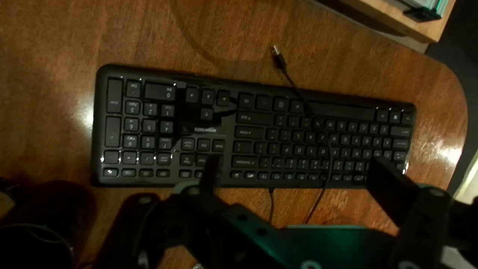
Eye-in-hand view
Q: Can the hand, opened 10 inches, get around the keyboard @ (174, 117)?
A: Yes.
